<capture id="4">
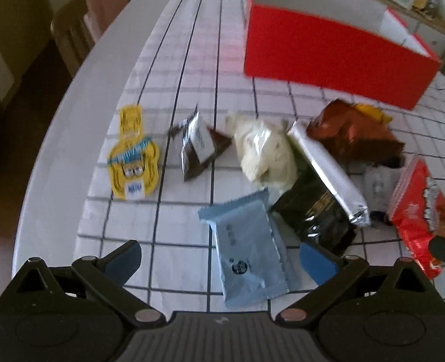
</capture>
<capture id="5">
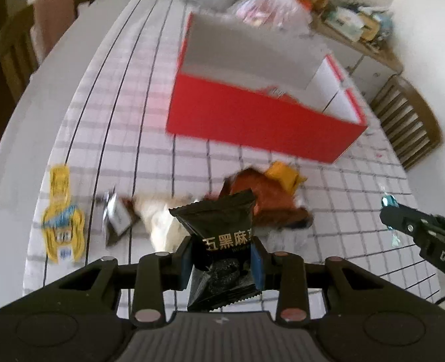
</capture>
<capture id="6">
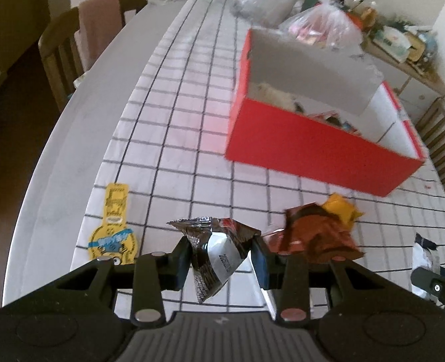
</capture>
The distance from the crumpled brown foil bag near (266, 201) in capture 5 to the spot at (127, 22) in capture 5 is 538 mm.
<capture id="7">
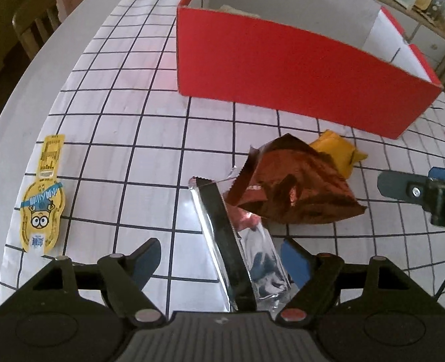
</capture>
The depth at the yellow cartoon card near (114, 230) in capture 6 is 238 mm.
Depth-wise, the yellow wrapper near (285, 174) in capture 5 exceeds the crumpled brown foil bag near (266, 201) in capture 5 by 74 mm.
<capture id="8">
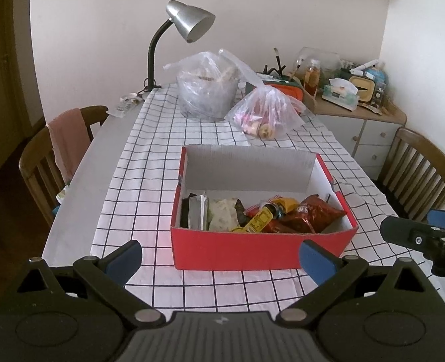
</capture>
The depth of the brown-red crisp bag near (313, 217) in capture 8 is 371 mm.
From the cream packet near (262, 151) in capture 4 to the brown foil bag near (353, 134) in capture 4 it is 92 mm.
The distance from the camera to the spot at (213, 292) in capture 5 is 134 mm.
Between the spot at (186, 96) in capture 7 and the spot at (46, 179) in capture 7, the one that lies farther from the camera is the spot at (186, 96) in capture 7.
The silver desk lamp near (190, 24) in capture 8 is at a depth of 689 mm.
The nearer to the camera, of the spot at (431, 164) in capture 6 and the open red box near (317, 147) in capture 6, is the open red box near (317, 147) in capture 6.
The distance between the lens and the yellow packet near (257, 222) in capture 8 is 397 mm.
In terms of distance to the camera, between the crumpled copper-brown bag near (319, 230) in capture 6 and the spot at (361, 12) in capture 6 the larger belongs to the spot at (361, 12) in capture 6.
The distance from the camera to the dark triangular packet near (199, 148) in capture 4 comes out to 213 mm.
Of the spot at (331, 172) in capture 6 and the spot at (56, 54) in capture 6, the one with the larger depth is the spot at (56, 54) in capture 6.
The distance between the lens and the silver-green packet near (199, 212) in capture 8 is 393 mm.
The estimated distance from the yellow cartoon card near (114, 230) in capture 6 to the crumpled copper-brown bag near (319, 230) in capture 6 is 210 mm.
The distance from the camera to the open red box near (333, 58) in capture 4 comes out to 256 mm.
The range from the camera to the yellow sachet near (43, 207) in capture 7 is 177 mm.
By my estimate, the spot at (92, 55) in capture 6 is 672 mm from the camera.
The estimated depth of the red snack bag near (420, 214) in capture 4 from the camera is 168 mm.
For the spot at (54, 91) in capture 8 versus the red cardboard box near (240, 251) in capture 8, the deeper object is the spot at (54, 91) in capture 8.
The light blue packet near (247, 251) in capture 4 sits 181 mm from the camera.
